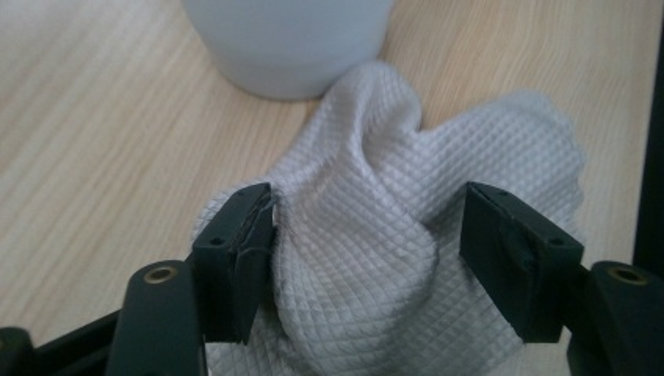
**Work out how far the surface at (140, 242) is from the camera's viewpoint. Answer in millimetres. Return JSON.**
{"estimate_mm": 127}

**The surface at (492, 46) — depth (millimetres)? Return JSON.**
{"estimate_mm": 152}

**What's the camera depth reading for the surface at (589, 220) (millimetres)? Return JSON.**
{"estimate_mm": 127}

